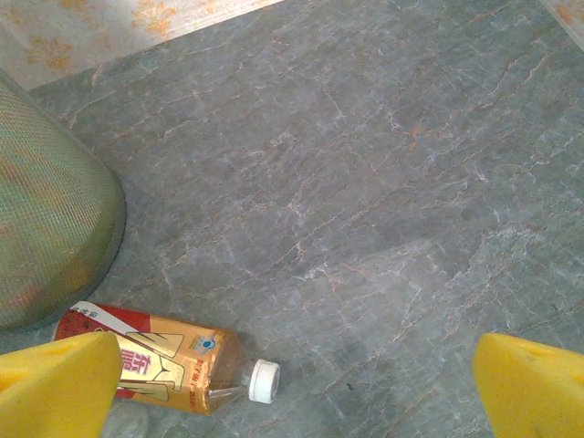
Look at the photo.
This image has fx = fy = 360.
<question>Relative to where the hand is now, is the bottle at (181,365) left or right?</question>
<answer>Pretty sure it's left.</answer>
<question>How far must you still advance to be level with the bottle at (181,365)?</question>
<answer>Looks like 0.120 m.</answer>
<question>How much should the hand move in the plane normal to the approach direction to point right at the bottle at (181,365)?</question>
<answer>It's 0.086 m to the left and 0.143 m down.</answer>
